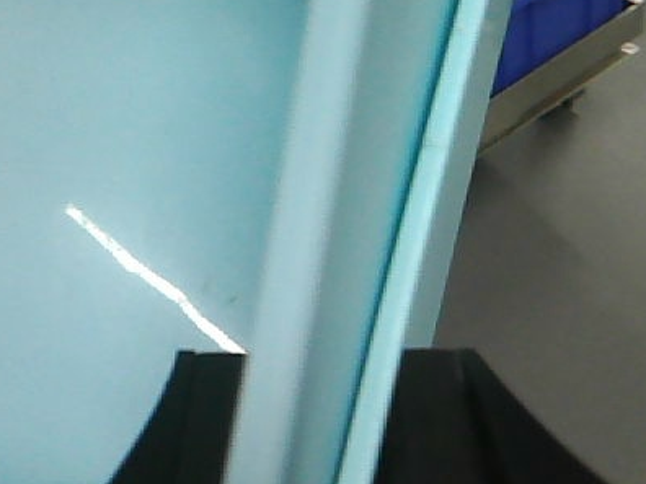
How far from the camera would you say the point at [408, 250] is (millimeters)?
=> 115 mm
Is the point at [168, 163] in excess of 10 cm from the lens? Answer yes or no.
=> yes
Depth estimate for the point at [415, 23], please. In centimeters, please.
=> 10.1 cm
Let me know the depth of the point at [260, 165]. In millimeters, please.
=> 208 mm
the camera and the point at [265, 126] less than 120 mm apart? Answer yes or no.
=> no
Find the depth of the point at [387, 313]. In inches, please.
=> 4.3 in
